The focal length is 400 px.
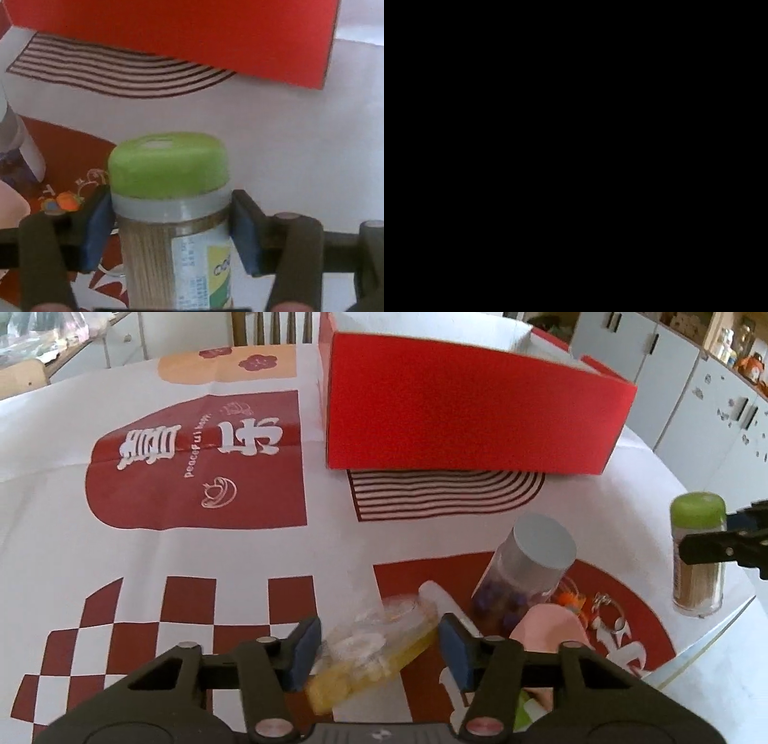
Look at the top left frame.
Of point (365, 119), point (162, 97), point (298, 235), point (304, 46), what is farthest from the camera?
point (162, 97)

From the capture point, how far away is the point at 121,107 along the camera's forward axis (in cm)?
29.9

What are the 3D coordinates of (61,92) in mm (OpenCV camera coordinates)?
(-104, -49, 311)

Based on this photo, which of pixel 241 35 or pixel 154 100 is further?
pixel 154 100

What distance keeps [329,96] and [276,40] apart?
0.225 ft

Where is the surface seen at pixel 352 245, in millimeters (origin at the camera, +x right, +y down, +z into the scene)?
(38, 22, 92)

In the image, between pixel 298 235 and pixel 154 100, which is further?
pixel 154 100

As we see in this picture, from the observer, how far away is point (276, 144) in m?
0.271

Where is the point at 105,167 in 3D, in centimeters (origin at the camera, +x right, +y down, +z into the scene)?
(-5.8, 0.8, 27.0)

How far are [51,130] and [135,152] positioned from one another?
18.7cm

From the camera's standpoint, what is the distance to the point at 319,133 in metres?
0.273

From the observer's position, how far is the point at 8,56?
34.2cm

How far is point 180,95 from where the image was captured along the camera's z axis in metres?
0.301

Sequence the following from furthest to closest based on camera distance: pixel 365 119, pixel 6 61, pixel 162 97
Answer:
pixel 6 61
pixel 162 97
pixel 365 119

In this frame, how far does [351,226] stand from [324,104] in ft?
0.313

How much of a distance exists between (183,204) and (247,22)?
166 mm

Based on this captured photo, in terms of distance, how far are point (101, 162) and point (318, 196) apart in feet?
0.472

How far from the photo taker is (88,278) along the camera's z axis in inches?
8.98

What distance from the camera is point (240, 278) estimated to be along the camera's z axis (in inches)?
8.71

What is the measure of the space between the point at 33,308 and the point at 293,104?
256mm

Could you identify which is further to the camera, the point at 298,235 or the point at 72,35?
the point at 72,35

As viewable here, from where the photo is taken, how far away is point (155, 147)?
0.411ft

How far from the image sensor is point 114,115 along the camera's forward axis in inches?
11.60
